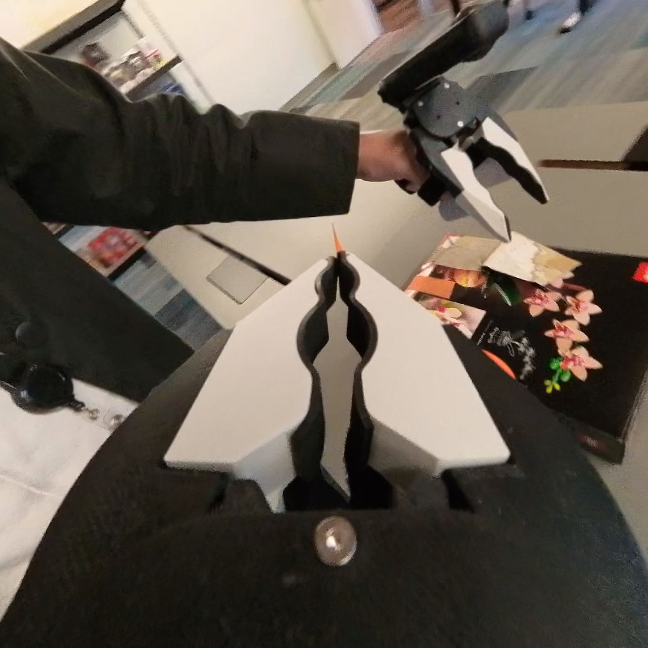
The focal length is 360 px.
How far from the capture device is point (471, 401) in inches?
2.98

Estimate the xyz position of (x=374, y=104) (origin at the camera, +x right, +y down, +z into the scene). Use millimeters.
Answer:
(497, -2147, 3291)

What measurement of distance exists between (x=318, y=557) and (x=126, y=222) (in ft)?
1.297

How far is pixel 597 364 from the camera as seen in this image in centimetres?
30.1

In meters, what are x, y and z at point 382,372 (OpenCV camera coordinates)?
(0.014, 0.010, 0.083)

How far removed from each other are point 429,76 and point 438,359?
297 millimetres

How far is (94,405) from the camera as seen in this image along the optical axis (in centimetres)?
26.4

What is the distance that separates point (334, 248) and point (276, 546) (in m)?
0.773

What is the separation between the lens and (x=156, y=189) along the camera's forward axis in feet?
1.154

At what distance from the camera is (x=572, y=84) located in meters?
1.900

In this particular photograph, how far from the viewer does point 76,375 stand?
0.859 ft

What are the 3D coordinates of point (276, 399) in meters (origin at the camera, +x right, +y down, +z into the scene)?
(-0.010, 0.015, 0.078)

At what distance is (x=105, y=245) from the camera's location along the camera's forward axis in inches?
147.42

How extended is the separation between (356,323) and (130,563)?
69 millimetres

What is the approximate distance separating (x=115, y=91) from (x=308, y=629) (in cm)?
42.6

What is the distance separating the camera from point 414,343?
0.091 meters

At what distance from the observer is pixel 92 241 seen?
3704 mm
